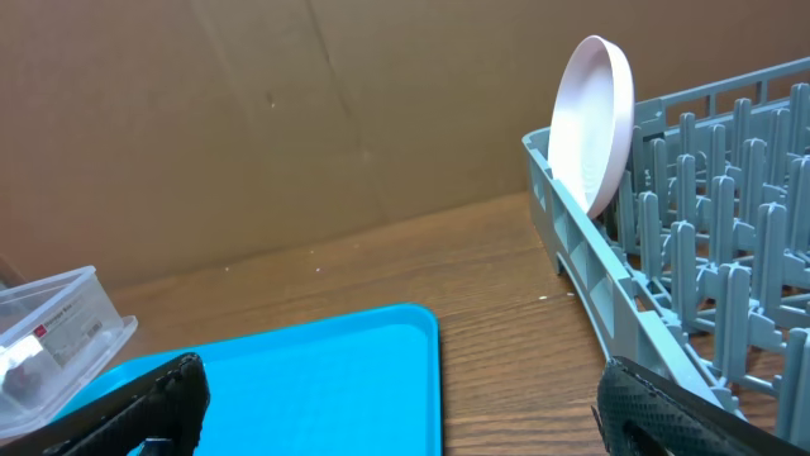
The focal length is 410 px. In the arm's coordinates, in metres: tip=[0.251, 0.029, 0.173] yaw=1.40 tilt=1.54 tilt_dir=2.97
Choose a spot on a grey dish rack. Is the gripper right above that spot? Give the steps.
Grey dish rack: pixel (687, 264)
Where the gripper would land: below the picture
Error right in the picture ≈ 0.162 m
Error up in the picture ≈ 0.165 m
Picture right, in the arm's axes = (cos(yaw), sin(yaw)) = (cos(1.40), sin(1.40)) = (0.170, 0.985)
Picture up, in the arm's axes = (-sin(yaw), cos(yaw)) = (-0.985, 0.170)
Move = error right × picture right + error up × picture up = 0.162 × (0.170, 0.985) + 0.165 × (-0.985, 0.170) = (-0.135, 0.188) m
New position = tip + move = (0.251, 0.029) + (-0.135, 0.188) = (0.116, 0.217) m
Distance to move = √((-0.135)² + 0.188²) = 0.231 m
Lined up (within 0.02 m)? 0.231 ≥ 0.02, so no
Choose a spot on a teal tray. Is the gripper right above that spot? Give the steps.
Teal tray: pixel (324, 385)
Where the gripper would land: below the picture
Error right in the picture ≈ -0.133 m
Error up in the picture ≈ 0.199 m
Picture right, in the arm's axes = (cos(yaw), sin(yaw)) = (cos(1.40), sin(1.40)) = (0.170, 0.985)
Picture up, in the arm's axes = (-sin(yaw), cos(yaw)) = (-0.985, 0.170)
Move = error right × picture right + error up × picture up = -0.133 × (0.170, 0.985) + 0.199 × (-0.985, 0.170) = (-0.219, -0.097) m
New position = tip + move = (0.251, 0.029) + (-0.219, -0.097) = (0.032, -0.068) m
Distance to move = √((-0.219)² + (-0.097)²) = 0.240 m
Lined up (within 0.02 m)? 0.240 ≥ 0.02, so no
